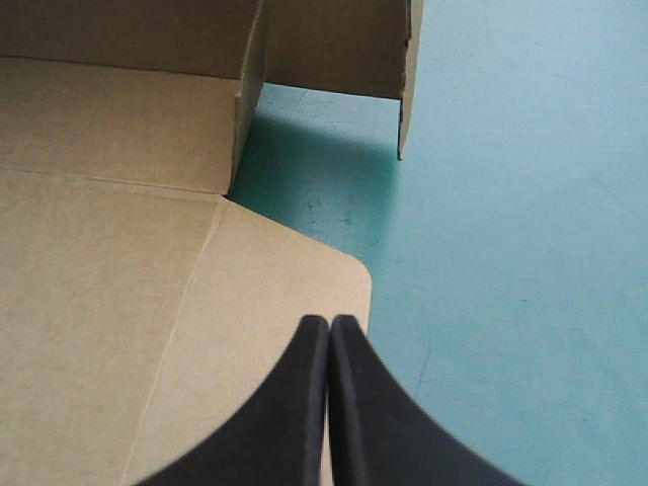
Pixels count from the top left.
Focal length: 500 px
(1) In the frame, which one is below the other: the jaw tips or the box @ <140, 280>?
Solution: the jaw tips
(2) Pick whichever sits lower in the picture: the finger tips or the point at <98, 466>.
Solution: the point at <98, 466>
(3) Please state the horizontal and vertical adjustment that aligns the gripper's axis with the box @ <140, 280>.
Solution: 10.3cm left and 5.7cm down
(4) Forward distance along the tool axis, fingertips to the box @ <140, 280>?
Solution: 14.4cm
